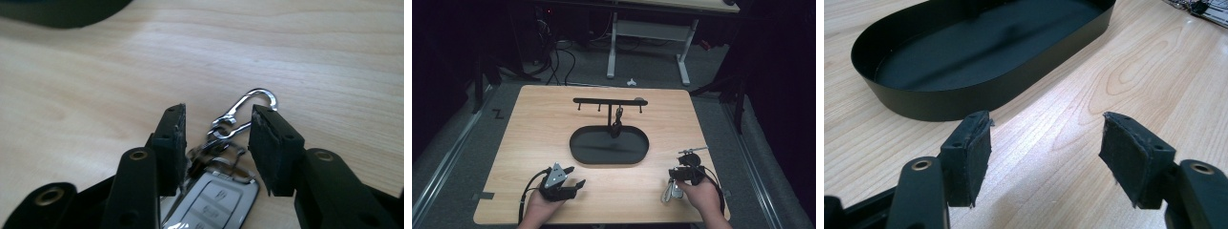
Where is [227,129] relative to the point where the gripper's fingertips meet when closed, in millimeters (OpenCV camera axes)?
(8, 3, 26)

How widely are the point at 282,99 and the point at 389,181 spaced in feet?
0.269

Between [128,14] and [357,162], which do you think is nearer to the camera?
[357,162]

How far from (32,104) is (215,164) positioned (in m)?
0.139

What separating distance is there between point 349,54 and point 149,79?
14.0 cm

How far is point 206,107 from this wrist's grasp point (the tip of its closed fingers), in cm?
3.2

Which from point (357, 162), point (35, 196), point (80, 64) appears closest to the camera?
point (35, 196)

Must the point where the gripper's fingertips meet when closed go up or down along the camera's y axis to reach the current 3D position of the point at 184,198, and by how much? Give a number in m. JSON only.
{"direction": "down", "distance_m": 0.042}

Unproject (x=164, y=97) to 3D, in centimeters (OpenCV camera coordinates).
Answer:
(-2.6, -1.1, 14.5)

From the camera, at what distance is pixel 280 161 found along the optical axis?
74 mm

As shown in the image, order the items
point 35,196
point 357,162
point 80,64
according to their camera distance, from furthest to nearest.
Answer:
point 80,64 → point 357,162 → point 35,196

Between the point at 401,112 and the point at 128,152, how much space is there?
0.168 metres

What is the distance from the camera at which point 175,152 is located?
75 mm

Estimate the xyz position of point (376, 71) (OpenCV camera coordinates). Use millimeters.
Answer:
(118, -28, 138)

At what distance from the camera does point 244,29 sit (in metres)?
0.148

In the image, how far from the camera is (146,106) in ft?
0.474

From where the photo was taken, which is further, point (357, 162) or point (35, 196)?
point (357, 162)

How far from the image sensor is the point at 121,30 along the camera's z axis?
0.153 meters

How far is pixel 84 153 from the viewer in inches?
5.62

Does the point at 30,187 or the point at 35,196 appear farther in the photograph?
the point at 30,187

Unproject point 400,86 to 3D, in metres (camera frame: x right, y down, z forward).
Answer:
(0.131, -0.018, 0.136)

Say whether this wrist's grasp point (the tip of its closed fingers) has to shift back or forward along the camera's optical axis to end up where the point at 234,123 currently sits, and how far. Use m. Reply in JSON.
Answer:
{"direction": "forward", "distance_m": 0.027}

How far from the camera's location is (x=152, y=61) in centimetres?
14.9

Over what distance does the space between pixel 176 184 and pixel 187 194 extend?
0.160ft

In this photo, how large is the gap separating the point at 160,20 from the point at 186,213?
0.132 metres

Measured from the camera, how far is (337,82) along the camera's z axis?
139 mm

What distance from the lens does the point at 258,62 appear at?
144mm
